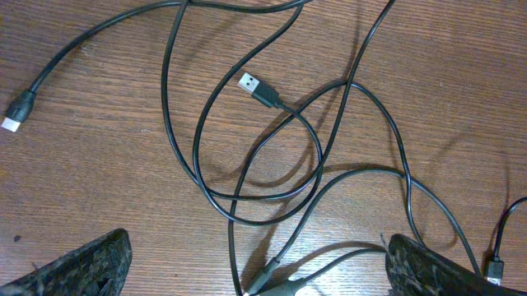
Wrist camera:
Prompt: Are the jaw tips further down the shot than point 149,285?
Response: No.

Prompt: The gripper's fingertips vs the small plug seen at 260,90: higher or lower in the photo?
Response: Lower.

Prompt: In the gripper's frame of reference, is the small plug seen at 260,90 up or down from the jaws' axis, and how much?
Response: Up 1.1 in.

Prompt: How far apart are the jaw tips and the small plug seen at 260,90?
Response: Approx. 5.1 in.

